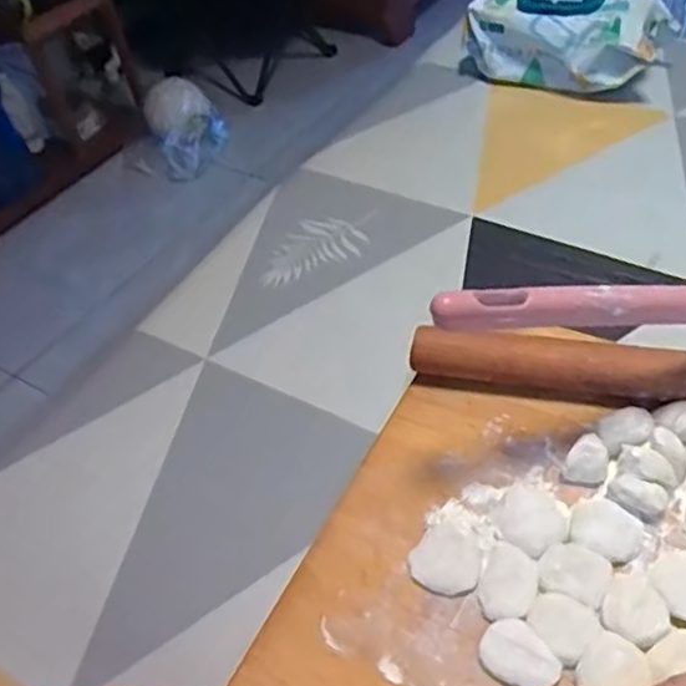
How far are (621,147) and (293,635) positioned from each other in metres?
0.530

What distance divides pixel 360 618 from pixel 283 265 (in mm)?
310

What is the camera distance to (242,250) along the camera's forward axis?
63.8cm

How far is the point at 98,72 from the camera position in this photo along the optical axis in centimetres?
241.9

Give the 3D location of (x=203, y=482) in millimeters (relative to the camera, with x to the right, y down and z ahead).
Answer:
(-87, 88, 479)

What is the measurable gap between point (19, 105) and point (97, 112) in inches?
7.90

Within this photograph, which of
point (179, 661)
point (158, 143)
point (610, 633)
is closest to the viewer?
point (610, 633)

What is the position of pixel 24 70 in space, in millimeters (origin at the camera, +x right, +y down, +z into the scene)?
(-825, -705, 2091)

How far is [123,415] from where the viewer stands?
54.2 cm

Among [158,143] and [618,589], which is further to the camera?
[158,143]

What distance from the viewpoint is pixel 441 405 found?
0.470m

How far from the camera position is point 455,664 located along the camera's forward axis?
14.13 inches

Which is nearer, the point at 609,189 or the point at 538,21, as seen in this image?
the point at 609,189

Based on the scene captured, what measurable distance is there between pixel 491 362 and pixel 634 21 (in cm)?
42.9

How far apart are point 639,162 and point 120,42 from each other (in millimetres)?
1982

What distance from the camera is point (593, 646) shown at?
34.4 centimetres

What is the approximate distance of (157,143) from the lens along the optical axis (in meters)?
2.074

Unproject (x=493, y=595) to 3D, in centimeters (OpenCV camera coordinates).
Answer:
(7.7, 12.9, 37.7)

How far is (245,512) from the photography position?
0.477 meters

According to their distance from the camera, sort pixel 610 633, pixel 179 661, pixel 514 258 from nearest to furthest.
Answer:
pixel 610 633
pixel 179 661
pixel 514 258

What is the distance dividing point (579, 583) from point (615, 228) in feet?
1.077

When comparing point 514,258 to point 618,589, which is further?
point 514,258

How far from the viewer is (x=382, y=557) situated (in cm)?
40.3
